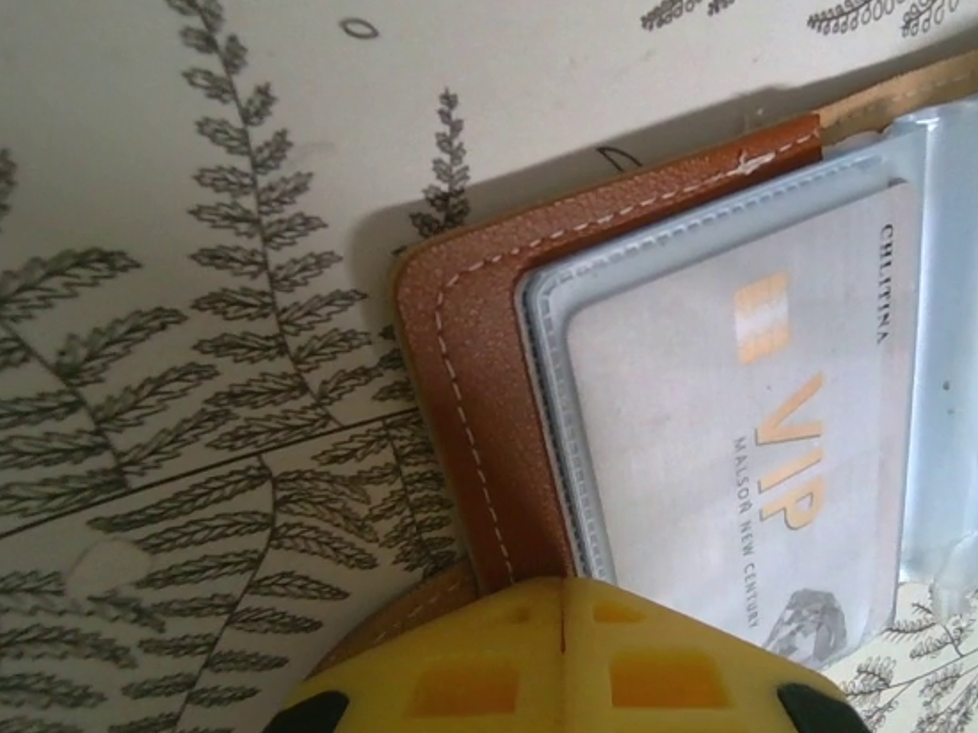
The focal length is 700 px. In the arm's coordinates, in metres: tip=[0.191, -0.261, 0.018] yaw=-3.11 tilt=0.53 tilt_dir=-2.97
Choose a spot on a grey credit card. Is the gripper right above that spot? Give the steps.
Grey credit card: at (756, 445)
Where the gripper would land: (541, 586)
Offset right in the picture ≈ 0.031 m
Offset up in the picture ≈ 0.018 m
Picture right, in the arm's axes = (cos(yaw), sin(yaw)) = (cos(-3.11), sin(-3.11)) = (-1.000, -0.032)
Picture up, in the arm's axes = (-sin(yaw), cos(yaw)) = (0.032, -1.000)
Move = offset right * picture right + offset up * picture up = 0.031 * (-1.000, -0.032) + 0.018 * (0.032, -1.000) = (-0.030, -0.019) m
New position = tip + move = (0.191, -0.261) + (-0.030, -0.019) = (0.161, -0.280) m
Distance to move = sqrt((-0.030)^2 + (-0.019)^2) = 0.036 m
Lined up (within 0.02 m)? 0.036 >= 0.02, so no
